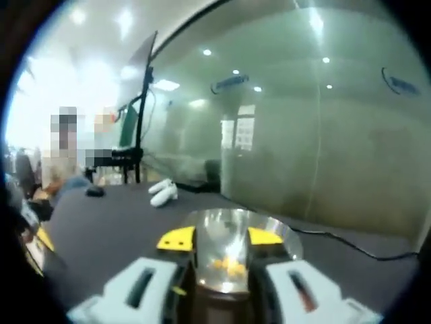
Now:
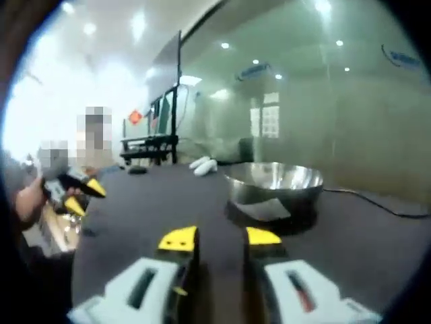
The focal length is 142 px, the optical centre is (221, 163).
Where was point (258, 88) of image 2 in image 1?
[233, 104]
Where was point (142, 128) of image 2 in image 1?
[115, 131]
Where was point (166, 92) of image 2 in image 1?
[132, 100]
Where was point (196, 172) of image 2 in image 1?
[152, 202]
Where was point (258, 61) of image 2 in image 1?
[238, 72]
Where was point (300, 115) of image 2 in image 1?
[278, 140]
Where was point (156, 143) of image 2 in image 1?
[121, 155]
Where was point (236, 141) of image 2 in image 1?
[203, 161]
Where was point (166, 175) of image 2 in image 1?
[124, 200]
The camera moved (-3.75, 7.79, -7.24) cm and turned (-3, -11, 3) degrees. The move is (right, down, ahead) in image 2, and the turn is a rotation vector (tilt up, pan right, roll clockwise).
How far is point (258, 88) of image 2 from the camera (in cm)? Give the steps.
Same point in image 1: (233, 104)
Lens distortion: too large to triangulate
Depth by eye ≈ 62.8 cm
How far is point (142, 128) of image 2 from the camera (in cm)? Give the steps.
Same point in image 1: (115, 131)
Lens distortion: too large to triangulate
Depth by eye ≈ 319.9 cm
